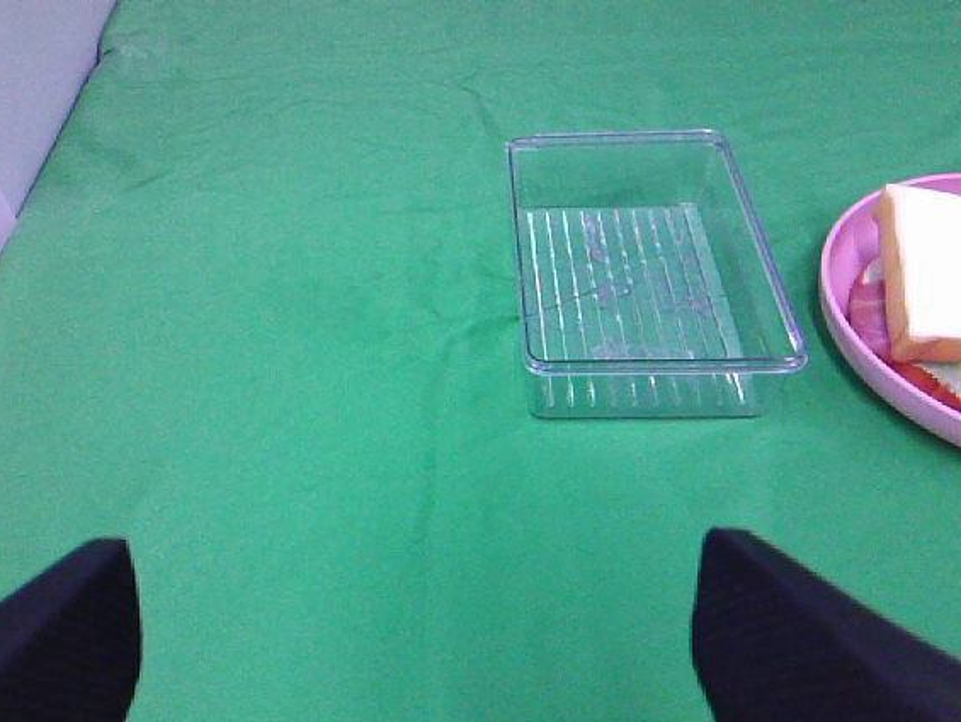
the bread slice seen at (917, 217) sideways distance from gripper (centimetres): right 27.2
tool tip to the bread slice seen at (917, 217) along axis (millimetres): 343
